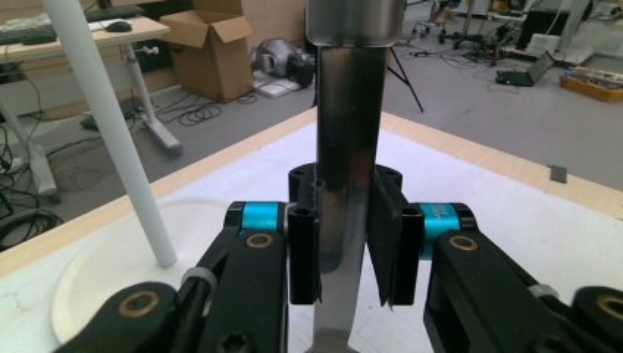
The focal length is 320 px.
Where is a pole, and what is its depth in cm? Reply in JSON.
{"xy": [110, 133], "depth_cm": 24.0}
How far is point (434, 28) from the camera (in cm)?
375.2
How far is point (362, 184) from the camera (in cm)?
8.8
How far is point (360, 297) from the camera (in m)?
0.312
